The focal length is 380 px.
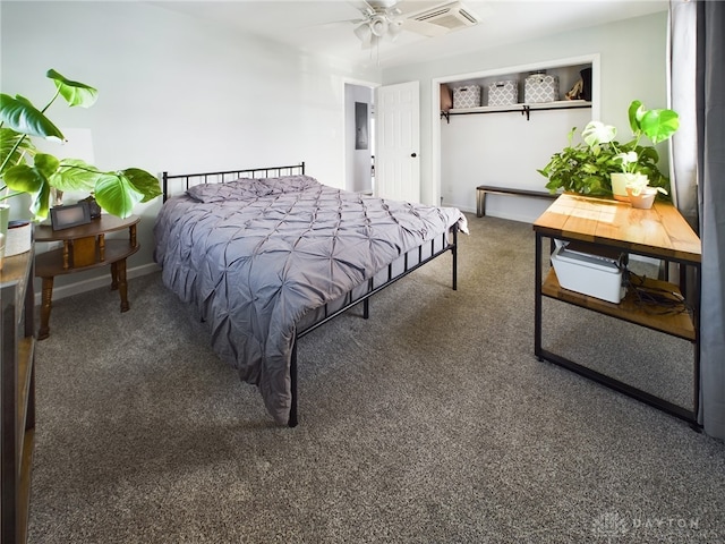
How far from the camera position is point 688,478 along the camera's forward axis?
1.36 m

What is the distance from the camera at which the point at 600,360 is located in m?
2.10

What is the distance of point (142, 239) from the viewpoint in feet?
11.5

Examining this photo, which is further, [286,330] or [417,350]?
[417,350]

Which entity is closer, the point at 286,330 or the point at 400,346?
the point at 286,330

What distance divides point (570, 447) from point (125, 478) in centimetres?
170

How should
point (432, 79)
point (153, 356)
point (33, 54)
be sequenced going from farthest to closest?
point (432, 79) → point (33, 54) → point (153, 356)

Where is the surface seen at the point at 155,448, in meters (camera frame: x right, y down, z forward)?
(-0.84, 0.72, 1.55)

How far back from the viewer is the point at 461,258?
12.9 feet

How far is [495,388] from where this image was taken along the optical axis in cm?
189

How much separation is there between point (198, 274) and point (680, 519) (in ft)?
7.63

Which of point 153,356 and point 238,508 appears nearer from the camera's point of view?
point 238,508

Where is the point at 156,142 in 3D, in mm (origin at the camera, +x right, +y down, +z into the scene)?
(-1842, -1162, 3414)

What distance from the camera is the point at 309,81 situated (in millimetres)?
4645

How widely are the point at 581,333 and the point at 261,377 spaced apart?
1.95 metres

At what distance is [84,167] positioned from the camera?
1124mm

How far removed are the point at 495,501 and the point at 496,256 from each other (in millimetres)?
2997

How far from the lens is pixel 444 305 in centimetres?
285

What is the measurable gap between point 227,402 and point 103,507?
61 cm

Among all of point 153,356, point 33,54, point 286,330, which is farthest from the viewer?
point 33,54

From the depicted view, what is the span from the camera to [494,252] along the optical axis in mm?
4133

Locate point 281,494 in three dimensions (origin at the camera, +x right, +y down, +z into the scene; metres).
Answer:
(-0.28, 0.78, 1.34)

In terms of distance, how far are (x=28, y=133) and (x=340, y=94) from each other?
4.68 m
